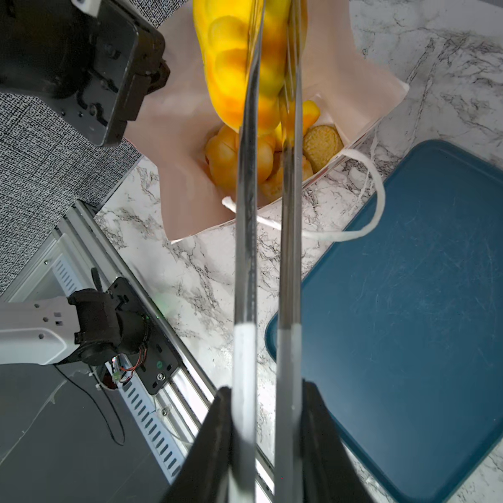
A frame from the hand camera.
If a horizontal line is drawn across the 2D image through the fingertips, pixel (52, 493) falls below it.
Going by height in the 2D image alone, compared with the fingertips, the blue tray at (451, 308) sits higher.
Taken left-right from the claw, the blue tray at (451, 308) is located 23.6 cm to the right.
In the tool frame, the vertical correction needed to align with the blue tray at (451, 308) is 13.9 cm down.
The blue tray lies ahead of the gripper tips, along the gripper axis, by 22.5 cm.
